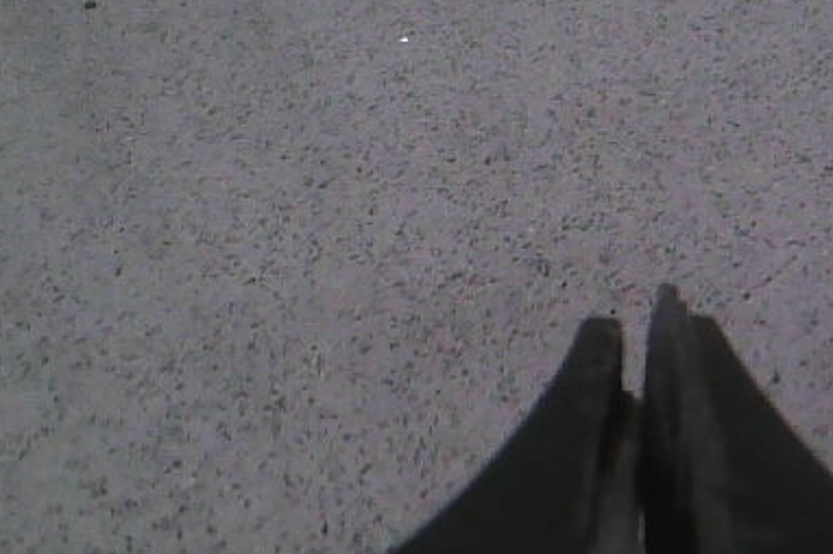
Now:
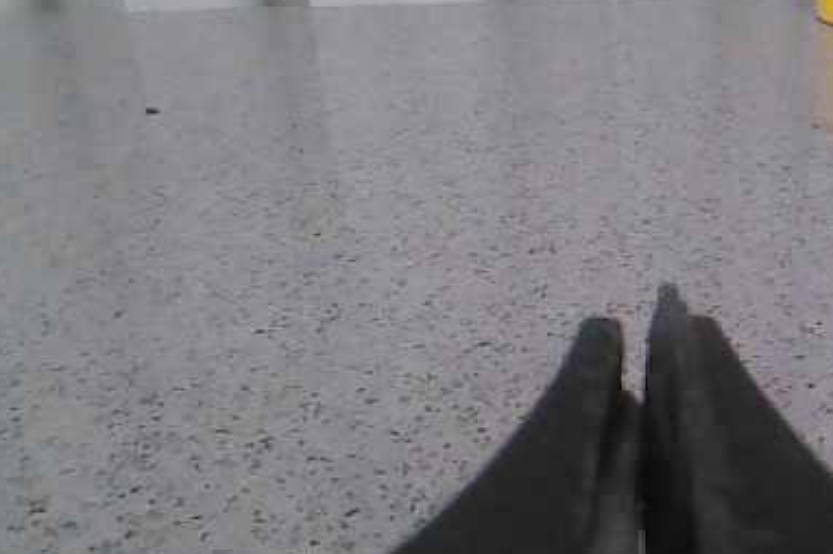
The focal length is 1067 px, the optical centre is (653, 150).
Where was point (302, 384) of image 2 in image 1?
[300, 337]
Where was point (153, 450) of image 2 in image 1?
[184, 420]
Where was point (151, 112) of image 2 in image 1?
[90, 6]
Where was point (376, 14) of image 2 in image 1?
out of view
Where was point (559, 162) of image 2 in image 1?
[502, 42]
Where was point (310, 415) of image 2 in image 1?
[314, 370]
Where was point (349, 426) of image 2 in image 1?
[350, 379]
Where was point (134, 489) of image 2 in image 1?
[176, 462]
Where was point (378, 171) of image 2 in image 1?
[328, 68]
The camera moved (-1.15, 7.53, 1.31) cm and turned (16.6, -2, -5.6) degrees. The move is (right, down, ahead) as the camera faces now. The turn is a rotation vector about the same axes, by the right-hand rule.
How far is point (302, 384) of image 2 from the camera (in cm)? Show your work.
Match in image 1: (300, 337)
Lens distortion: small
Corrected for the turn = (300, 337) rotated by (-16.6, 2, 5.6) degrees = (276, 639)
Shift in y = 639 - 384 = 255 px
Pixels from centre = 639 - 150 = 489 px
Depth = (focal length · move down - pixels from centre · move ahead) / shift = (1067 · 7.53 - 489 · 1.31) / 255 = (8034.51 - 640.59) / 255 = 7393.92 / 255 = 29.0 cm
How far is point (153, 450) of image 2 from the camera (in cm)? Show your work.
Match in image 1: (184, 420)
Lens distortion: small
Corrected for the turn = (184, 420) rotated by (-16.6, 2, 5.6) degrees = (133, 724)
Shift in y = 724 - 450 = 274 px
Pixels from centre = 724 - 150 = 574 px
Depth = (focal length · move down - pixels from centre · move ahead) / shift = (1067 · 7.53 - 574 · 1.31) / 274 = (8034.51 - 751.94) / 274 = 7282.57 / 274 = 26.6 cm
